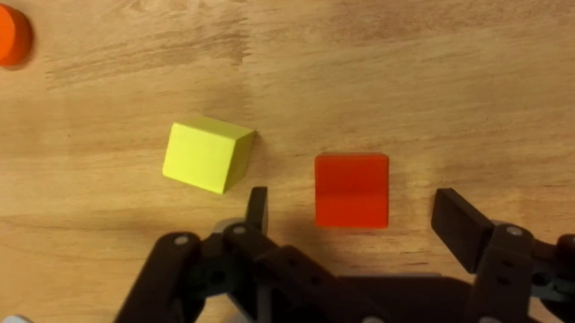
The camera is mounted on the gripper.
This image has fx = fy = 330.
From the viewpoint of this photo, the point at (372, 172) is 14.2 cm away.
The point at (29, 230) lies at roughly 22.0 cm from the camera.
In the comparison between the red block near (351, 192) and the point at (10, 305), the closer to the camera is the red block near (351, 192).
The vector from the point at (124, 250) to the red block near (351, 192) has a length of 15.0 cm.
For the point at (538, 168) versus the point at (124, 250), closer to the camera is the point at (538, 168).
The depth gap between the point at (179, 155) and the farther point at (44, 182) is 5.2 cm.
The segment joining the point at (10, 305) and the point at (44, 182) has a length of 9.4 cm.
